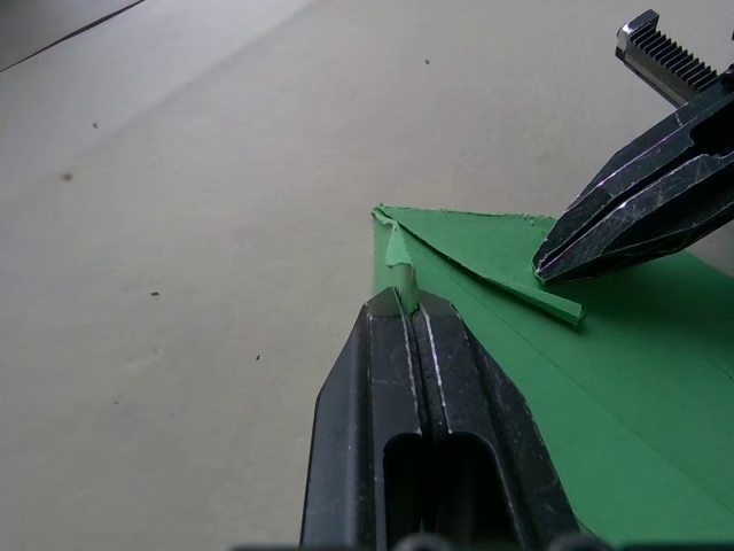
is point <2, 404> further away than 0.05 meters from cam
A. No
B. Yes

B

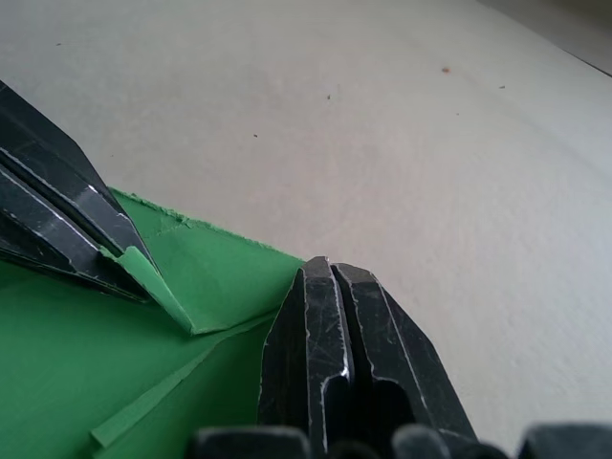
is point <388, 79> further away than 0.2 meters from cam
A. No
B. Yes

A

